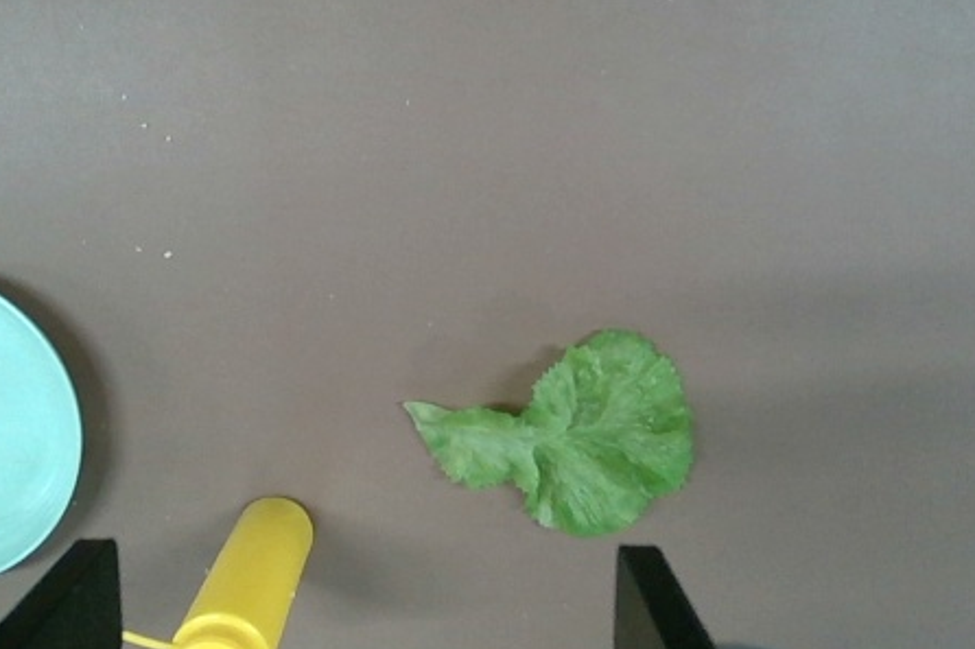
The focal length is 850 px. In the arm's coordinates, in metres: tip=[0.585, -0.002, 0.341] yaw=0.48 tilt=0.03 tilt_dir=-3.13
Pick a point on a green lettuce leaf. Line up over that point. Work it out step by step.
Green lettuce leaf: at (597, 444)
Where the gripper would land: (426, 298)
Gap right in the picture: about 0.102 m
Gap up in the picture: about -0.088 m
Picture right, in the arm's axes = (cos(yaw), sin(yaw)) = (cos(0.48), sin(0.48)) = (0.887, 0.462)
Picture up, in the arm's axes = (-sin(yaw), cos(yaw)) = (-0.462, 0.887)
Move = gap right * picture right + gap up * picture up = 0.102 * (0.887, 0.462) + (-0.088) * (-0.462, 0.887) = (0.131, -0.031) m
Goal = tip + move = (0.585, -0.002) + (0.131, -0.031) = (0.716, -0.033) m
Distance to move = sqrt(0.131^2 + (-0.031)^2) = 0.135 m
Lined up already (within 0.02 m)? 0.135 >= 0.02, so no
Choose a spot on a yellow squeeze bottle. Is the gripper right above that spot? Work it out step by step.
Yellow squeeze bottle: at (224, 645)
Where the gripper would land: (426, 298)
Gap right in the picture: about -0.089 m
Gap up in the picture: about -0.135 m
Picture right, in the arm's axes = (cos(yaw), sin(yaw)) = (cos(0.48), sin(0.48)) = (0.887, 0.462)
Picture up, in the arm's axes = (-sin(yaw), cos(yaw)) = (-0.462, 0.887)
Move = gap right * picture right + gap up * picture up = -0.089 * (0.887, 0.462) + (-0.135) * (-0.462, 0.887) = (-0.017, -0.161) m
Goal = tip + move = (0.585, -0.002) + (-0.017, -0.161) = (0.568, -0.163) m
Distance to move = sqrt((-0.017)^2 + (-0.161)^2) = 0.162 m
Lined up (within 0.02 m)? 0.162 >= 0.02, so no
